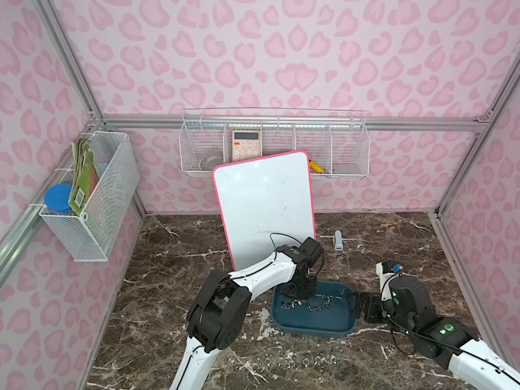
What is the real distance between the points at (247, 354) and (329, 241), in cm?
49.1
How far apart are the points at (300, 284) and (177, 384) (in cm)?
38.2
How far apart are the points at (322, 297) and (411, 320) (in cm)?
40.7
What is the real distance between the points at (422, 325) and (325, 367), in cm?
35.1
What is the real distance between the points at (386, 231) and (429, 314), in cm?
60.5
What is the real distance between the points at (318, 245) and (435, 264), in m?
0.50
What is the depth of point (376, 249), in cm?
112.1
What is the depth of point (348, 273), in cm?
105.1
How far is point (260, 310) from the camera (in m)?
0.97
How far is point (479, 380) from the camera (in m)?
0.50
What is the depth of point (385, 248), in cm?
112.1
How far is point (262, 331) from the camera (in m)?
0.92
